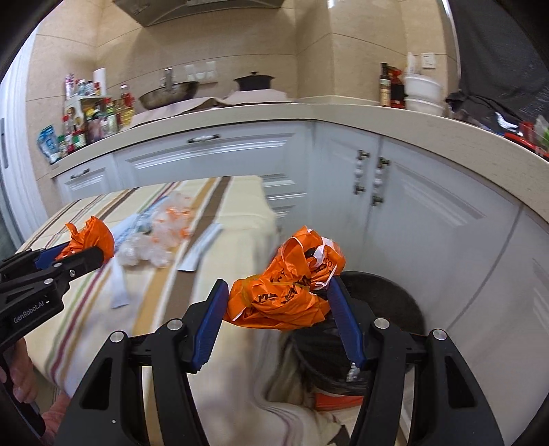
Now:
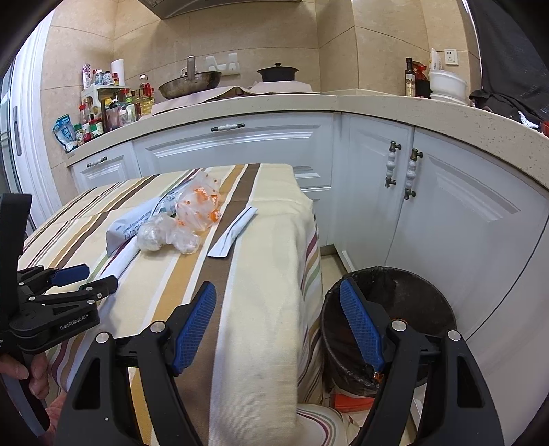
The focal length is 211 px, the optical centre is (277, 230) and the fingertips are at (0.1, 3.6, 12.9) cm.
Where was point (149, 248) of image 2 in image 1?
[129, 263]
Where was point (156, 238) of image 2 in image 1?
[134, 254]
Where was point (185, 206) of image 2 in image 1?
[159, 224]
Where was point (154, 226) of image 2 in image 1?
[132, 244]
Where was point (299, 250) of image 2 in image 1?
[258, 263]
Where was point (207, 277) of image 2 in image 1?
[179, 288]
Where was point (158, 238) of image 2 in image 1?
[136, 255]
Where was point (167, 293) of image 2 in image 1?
[145, 303]
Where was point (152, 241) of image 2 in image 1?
[131, 257]
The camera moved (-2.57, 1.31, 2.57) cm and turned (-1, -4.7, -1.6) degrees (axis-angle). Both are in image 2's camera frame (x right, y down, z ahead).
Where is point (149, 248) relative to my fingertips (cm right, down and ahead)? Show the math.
In image 1: (129, 263)
Lens distortion: too large to triangulate
Depth: about 19.7 cm
Right of the camera: about -13.7 cm
Down from the camera: about 1.9 cm
Offset = (right, down, depth) - fingertips = (-13.7, 1.9, 19.7) - (0.1, 3.6, 12.9) = (-13.8, -1.7, 6.8) cm
Is that point where the fingertips would close? no
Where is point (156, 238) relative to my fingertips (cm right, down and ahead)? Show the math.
In image 1: (134, 254)
Lens distortion: too large to triangulate
Depth: about 19.5 cm
Right of the camera: about -12.7 cm
Down from the camera: about 0.8 cm
Offset = (right, down, depth) - fingertips = (-12.7, 0.8, 19.5) - (0.1, 3.6, 12.9) = (-12.8, -2.8, 6.6) cm
Is that point where the fingertips would close? no
